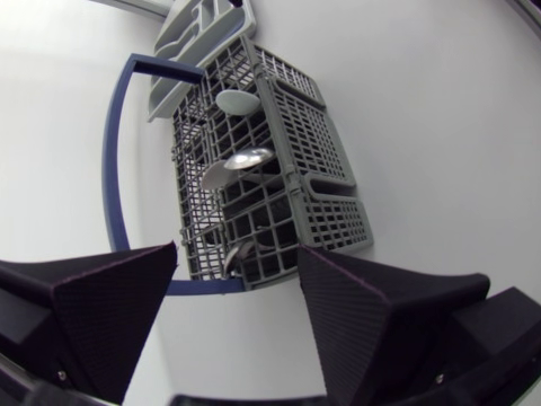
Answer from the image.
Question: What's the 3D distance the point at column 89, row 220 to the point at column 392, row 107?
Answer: Around 72.1 cm, point to point.

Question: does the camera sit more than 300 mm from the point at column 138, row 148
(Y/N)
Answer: Y

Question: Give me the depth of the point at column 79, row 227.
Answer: I'd estimate 54.2 cm.

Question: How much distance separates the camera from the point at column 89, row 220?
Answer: About 57.0 cm from the camera.

